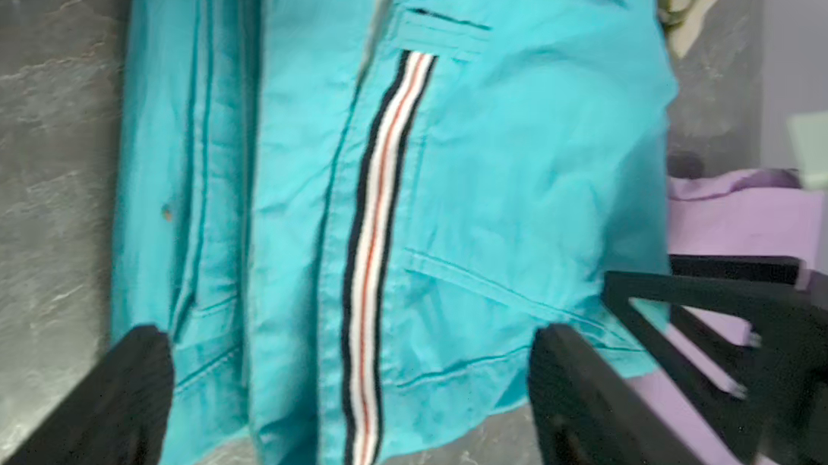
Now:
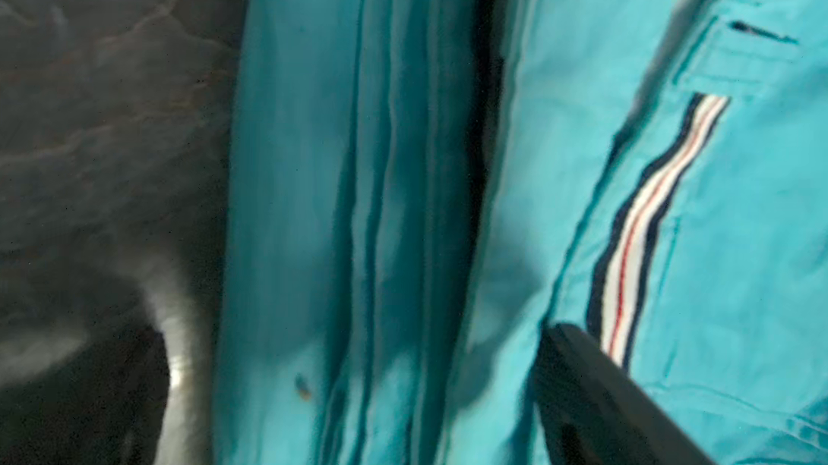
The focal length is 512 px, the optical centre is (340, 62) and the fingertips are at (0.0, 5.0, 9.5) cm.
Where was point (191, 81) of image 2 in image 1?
[95, 41]
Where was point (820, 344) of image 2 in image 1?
[564, 247]
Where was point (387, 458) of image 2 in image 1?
[223, 269]
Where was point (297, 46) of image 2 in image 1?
[159, 18]
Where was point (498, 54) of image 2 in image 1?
[260, 15]
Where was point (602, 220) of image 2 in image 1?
[358, 127]
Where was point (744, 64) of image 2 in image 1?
[430, 33]
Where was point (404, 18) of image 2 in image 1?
[221, 1]
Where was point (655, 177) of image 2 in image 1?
[393, 104]
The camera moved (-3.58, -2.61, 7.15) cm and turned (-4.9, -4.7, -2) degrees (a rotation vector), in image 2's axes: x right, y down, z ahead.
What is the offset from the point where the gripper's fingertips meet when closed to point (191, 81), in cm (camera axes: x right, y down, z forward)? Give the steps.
Match in image 1: (95, 41)
Lens distortion: small
Without the rotation = (95, 41) rotated by (4.9, 4.7, 2) degrees = (145, -9)
Disparity in y = -9 - 81 = -90 px
Pixels from centre = -9 - 62 = -71 px
Depth = (focal length * move down - pixels from centre * move ahead) / disparity = (512 * (-2.61) - (-71) * 7.15) / (-90) = (-1336.32 - (-507.65)) / (-90) = -828.67 / (-90) = 9.2 cm
Right of the camera = (x - centre x) * depth / focal length = (191 - 340) * 9.2 / 512 = -2.7 cm
Down from the camera = (y - centre y) * depth / focal length = (81 - 62) * 9.2 / 512 = 0.3 cm
From the fingertips = (right, down, depth) - fingertips = (-2.7, 0.3, 9.2) - (0.0, 5.0, 9.5) = (-2.7, -4.7, -0.3) cm
Would closing now pinch that exact spot? no
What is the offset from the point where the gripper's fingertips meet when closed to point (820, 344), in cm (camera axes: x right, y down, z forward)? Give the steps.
Match in image 1: (564, 247)
Lens distortion: small
Without the rotation = (564, 247) rotated by (4.9, 4.7, 2) degrees = (603, 213)
Disparity in x = 603 - 820 = -217 px
Pixels from centre = 603 - 340 = 263 px
Depth = (focal length * move right - pixels from centre * move ahead) / disparity = (512 * (-3.58) - 263 * 7.15) / (-217) = (-1832.96 - 1880.45) / (-217) = -3713.41 / (-217) = 17.1 cm
Right of the camera ≈ 16.1 cm
Down from the camera ≈ 8.9 cm
From the fingertips = (right, down, depth) - fingertips = (16.1, 8.9, 17.1) - (0.0, 5.0, 9.5) = (16.1, 3.9, 7.6) cm
Would closing now pinch that exact spot? no
